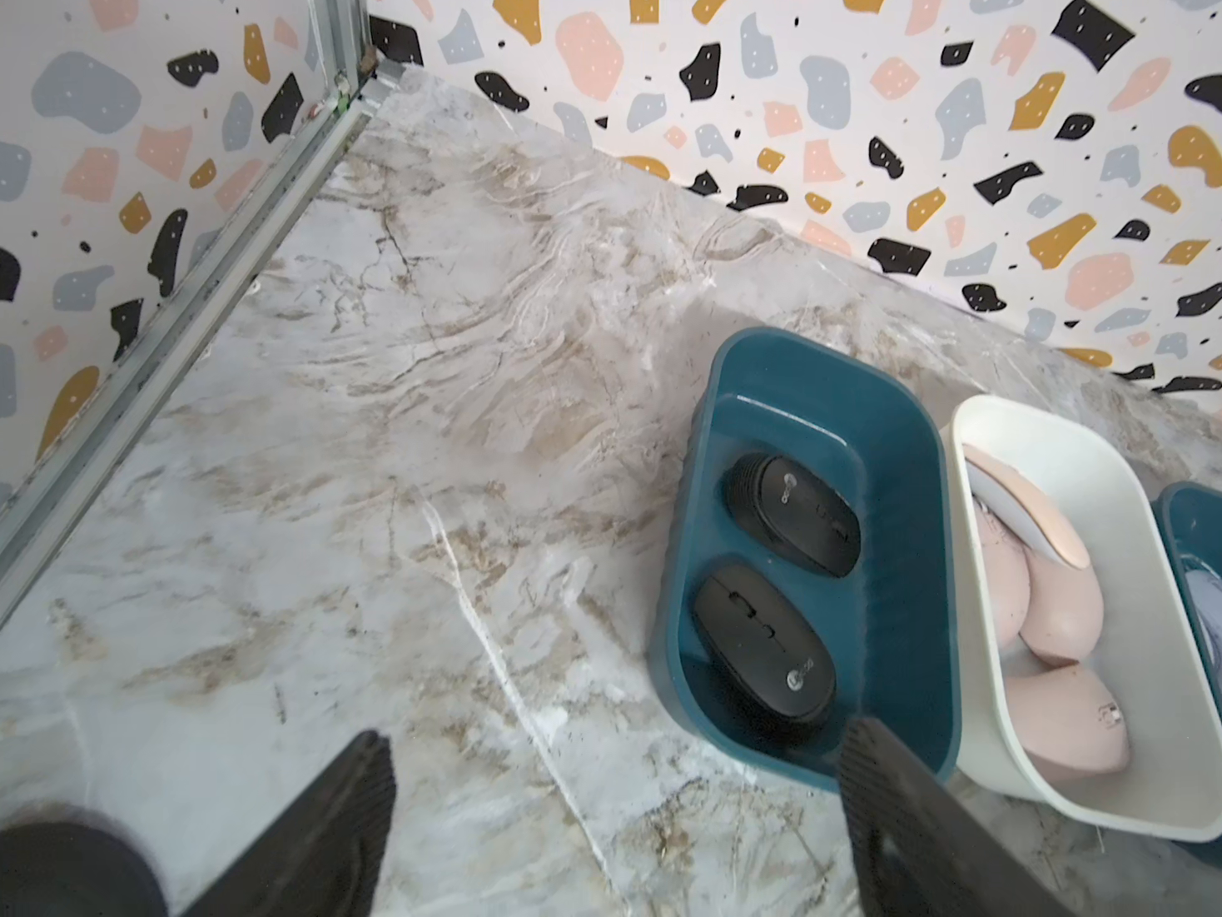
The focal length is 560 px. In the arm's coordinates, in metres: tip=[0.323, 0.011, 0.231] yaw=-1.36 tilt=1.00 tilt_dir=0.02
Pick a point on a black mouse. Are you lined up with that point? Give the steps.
Black mouse: at (785, 505)
Spot straight below the gripper: (487, 763)
Error right in the picture ~ 0.171 m
Error up in the picture ~ 0.133 m
Picture right, in the arm's axes = (cos(yaw), sin(yaw)) = (cos(-1.36), sin(-1.36)) = (0.209, -0.978)
Picture up, in the arm's axes = (-sin(yaw), cos(yaw)) = (0.978, 0.209)
Move = error right * picture right + error up * picture up = 0.171 * (0.209, -0.978) + 0.133 * (0.978, 0.209) = (0.166, -0.139) m
New position = tip + move = (0.323, 0.011) + (0.166, -0.139) = (0.489, -0.128) m
Distance to move = sqrt(0.166**2 + (-0.139)**2) = 0.217 m
Lined up (within 0.02 m)? 0.217 >= 0.02, so no
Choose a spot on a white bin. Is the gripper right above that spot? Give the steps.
White bin: at (1174, 797)
Spot straight below the gripper: (487, 763)
Error right in the picture ~ 0.390 m
Error up in the picture ~ -0.020 m
Picture right, in the arm's axes = (cos(yaw), sin(yaw)) = (cos(-1.36), sin(-1.36)) = (0.209, -0.978)
Picture up, in the arm's axes = (-sin(yaw), cos(yaw)) = (0.978, 0.209)
Move = error right * picture right + error up * picture up = 0.390 * (0.209, -0.978) + (-0.020) * (0.978, 0.209) = (0.062, -0.386) m
New position = tip + move = (0.323, 0.011) + (0.062, -0.386) = (0.385, -0.375) m
Distance to move = sqrt(0.062**2 + (-0.386)**2) = 0.391 m
Lined up (within 0.02 m)? 0.391 >= 0.02, so no
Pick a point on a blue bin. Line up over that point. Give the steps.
Blue bin: at (791, 398)
Spot straight below the gripper: (487, 763)
Error right in the picture ~ 0.193 m
Error up in the picture ~ 0.213 m
Picture right, in the arm's axes = (cos(yaw), sin(yaw)) = (cos(-1.36), sin(-1.36)) = (0.209, -0.978)
Picture up, in the arm's axes = (-sin(yaw), cos(yaw)) = (0.978, 0.209)
Move = error right * picture right + error up * picture up = 0.193 * (0.209, -0.978) + 0.213 * (0.978, 0.209) = (0.249, -0.144) m
New position = tip + move = (0.323, 0.011) + (0.249, -0.144) = (0.572, -0.133) m
Distance to move = sqrt(0.249**2 + (-0.144)**2) = 0.288 m
Lined up before moving (within 0.02 m)? 0.288 >= 0.02, so no
